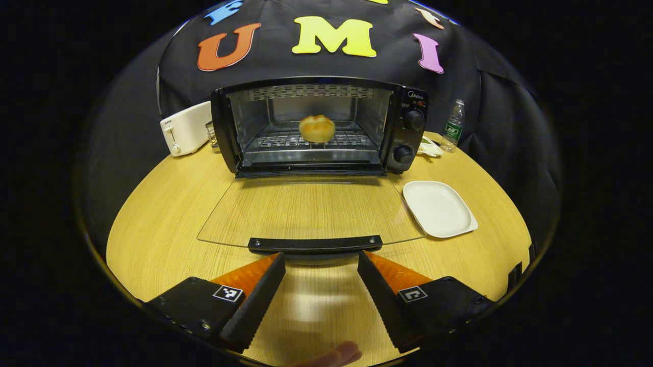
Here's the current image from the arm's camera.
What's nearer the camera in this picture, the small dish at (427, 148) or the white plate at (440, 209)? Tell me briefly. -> Should be the white plate.
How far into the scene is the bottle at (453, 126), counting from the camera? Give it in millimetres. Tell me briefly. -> Roughly 342 millimeters.
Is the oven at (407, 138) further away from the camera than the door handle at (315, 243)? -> Yes
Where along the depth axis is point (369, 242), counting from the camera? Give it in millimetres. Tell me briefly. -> Depth: 149 millimeters.
